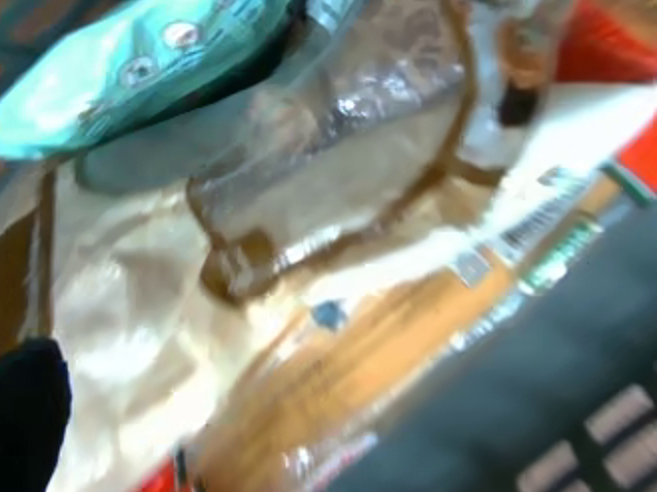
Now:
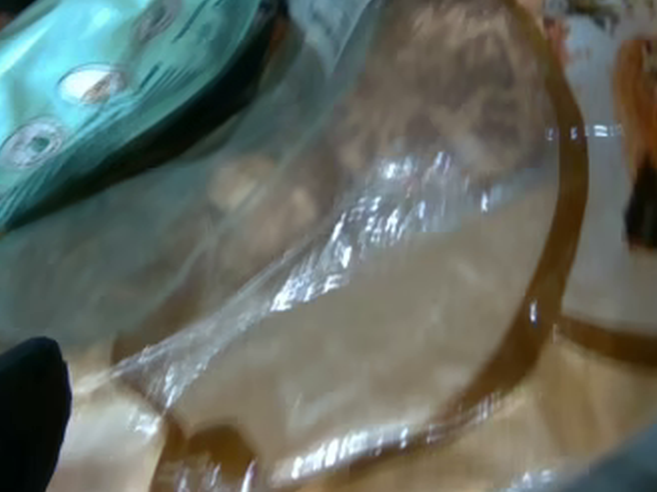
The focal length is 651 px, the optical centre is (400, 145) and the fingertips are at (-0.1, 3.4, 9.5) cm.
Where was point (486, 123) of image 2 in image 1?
[421, 58]
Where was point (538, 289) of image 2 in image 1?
[445, 148]
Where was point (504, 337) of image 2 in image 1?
[423, 172]
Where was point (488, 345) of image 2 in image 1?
[413, 177]
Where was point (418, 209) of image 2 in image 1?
[378, 106]
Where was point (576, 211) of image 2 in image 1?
[468, 106]
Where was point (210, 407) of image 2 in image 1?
[245, 227]
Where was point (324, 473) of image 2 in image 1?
[313, 251]
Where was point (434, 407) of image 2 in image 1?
[379, 210]
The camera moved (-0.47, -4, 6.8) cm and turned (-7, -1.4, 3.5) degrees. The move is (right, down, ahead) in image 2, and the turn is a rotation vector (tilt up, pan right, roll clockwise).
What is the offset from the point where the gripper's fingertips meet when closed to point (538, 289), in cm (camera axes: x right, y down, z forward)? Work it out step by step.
Match in image 1: (445, 148)
Lens distortion: small
Corrected for the turn = (445, 148) rotated by (7, 1.4, -3.5) degrees = (459, 65)
Disparity in y = 65 − 289 = -224 px
Pixels from centre = 65 − 145 = -80 px
Depth = (focal length × move down − pixels from centre × move ahead) / disparity = (651 × (-4) − (-80) × 6.8) / (-224) = (-2604 − (-544)) / (-224) = -2060 / (-224) = 9.2 cm
Right of the camera = (x − centre x) × depth / focal length = (538 − 400) × 9.2 / 651 = 2.0 cm
Down from the camera = (y − centre y) × depth / focal length = (289 − 145) × 9.2 / 651 = 2.0 cm
Offset = (right, down, depth) − fingertips = (2.0, 2.0, 9.2) − (-0.1, 3.4, 9.5) = (2.1, -1.4, -0.3) cm
Is that point where the fingertips would close? maybe
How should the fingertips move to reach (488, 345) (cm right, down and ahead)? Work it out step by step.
Match in image 1: (413, 177)
Lens distortion: small
Corrected for the turn = (413, 177) rotated by (7, 1.4, -3.5) degrees = (428, 96)
Disparity in y = 96 − 345 = -249 px
Pixels from centre = 96 − 145 = -49 px
Depth = (focal length × move down − pixels from centre × move ahead) / disparity = (651 × (-4) − (-49) × 6.8) / (-249) = (-2604 − (-333.2)) / (-249) = -2270.8 / (-249) = 9.1 cm
Right of the camera = (x − centre x) × depth / focal length = (488 − 400) × 9.1 / 651 = 1.2 cm
Down from the camera = (y − centre y) × depth / focal length = (345 − 145) × 9.1 / 651 = 2.8 cm
Offset = (right, down, depth) − fingertips = (1.2, 2.8, 9.1) − (-0.1, 3.4, 9.5) = (1.3, -0.6, -0.4) cm
Is that point where the fingertips would close? yes
